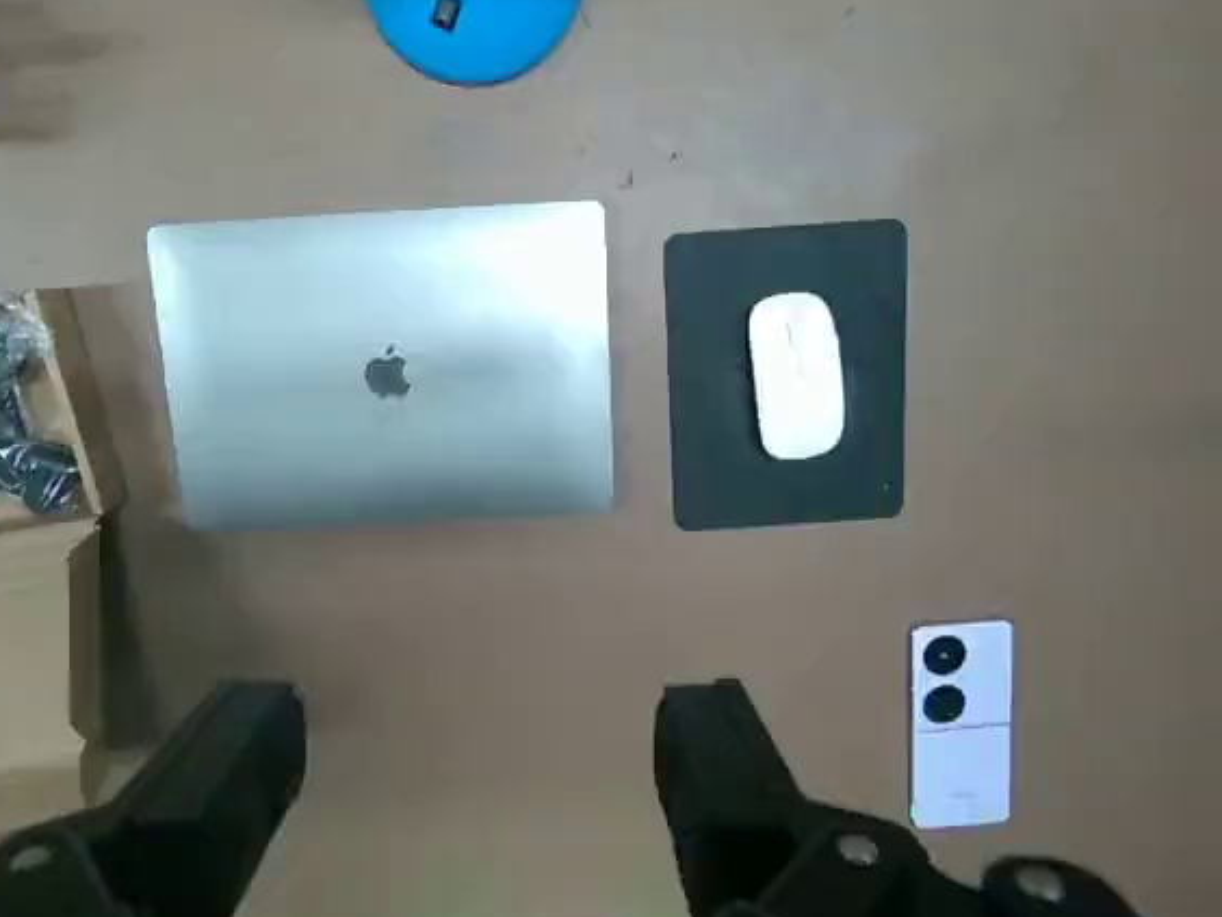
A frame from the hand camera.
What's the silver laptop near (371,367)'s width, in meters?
Close to 0.211 m.
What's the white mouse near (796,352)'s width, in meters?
Close to 0.057 m.
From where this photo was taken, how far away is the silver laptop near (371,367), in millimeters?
Looks like 574 mm.
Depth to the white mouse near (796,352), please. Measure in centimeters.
I'd estimate 55.3 cm.
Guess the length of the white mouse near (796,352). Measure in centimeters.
11.3 cm or so.
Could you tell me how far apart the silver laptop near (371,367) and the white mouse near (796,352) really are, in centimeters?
Looks like 28.5 cm.
